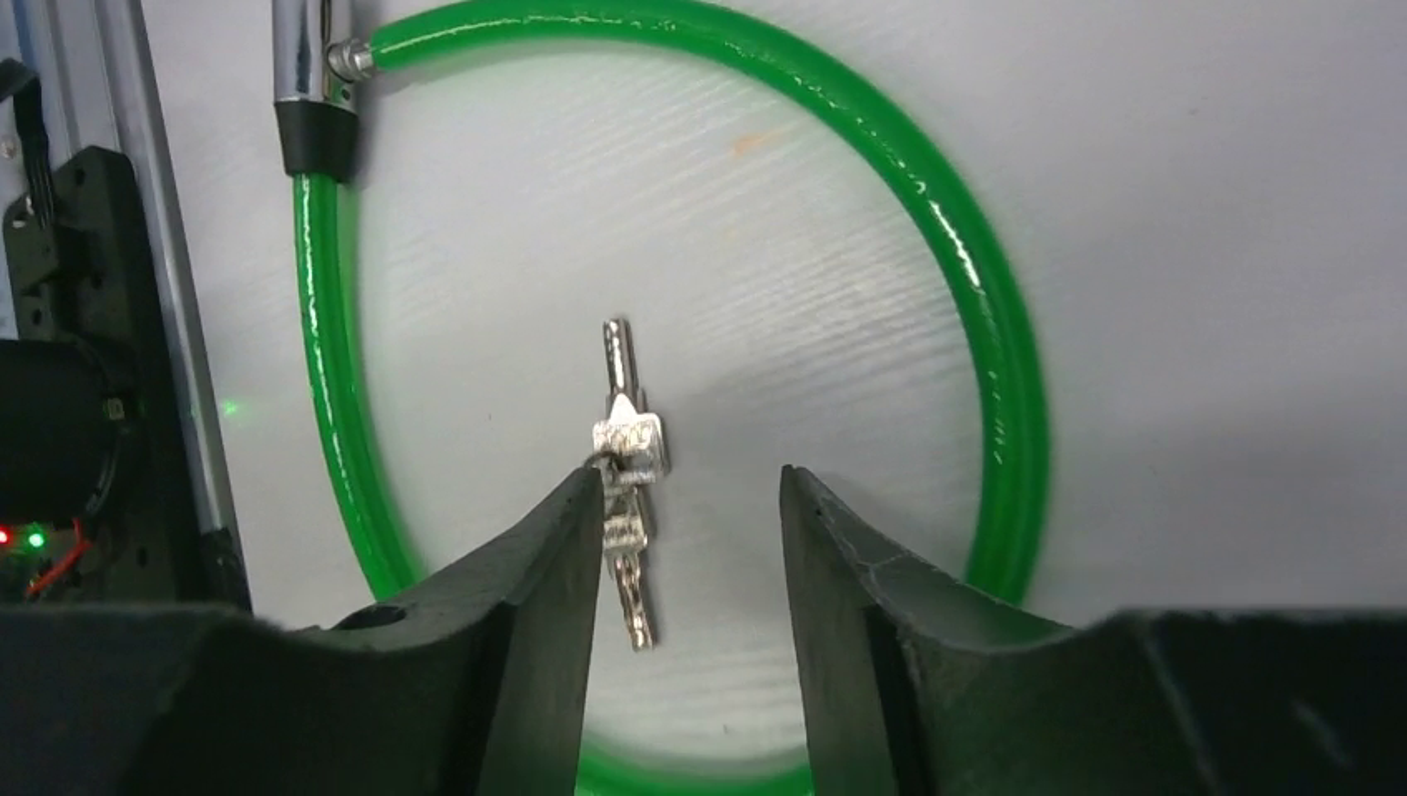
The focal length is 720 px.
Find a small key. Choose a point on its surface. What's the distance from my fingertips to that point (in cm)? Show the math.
Where the fingertips would meet: at (692, 481), depth ≈ 15.0 cm
Small key: at (628, 435), depth ≈ 17.5 cm
Forward = object depth - fingertip depth = 17.5 - 15.0 = 2.5 cm
Right of the fingertips ≈ -1.6 cm
Down from the fingertips ≈ -0.8 cm
Distance = sqrt(forward^2 + right^2 + down^2) = sqrt(2.5^2 + (-1.6)^2 + (-0.8)^2) = 3.1 cm
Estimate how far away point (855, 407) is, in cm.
15.7
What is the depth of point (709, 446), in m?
0.17
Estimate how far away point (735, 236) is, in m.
0.17
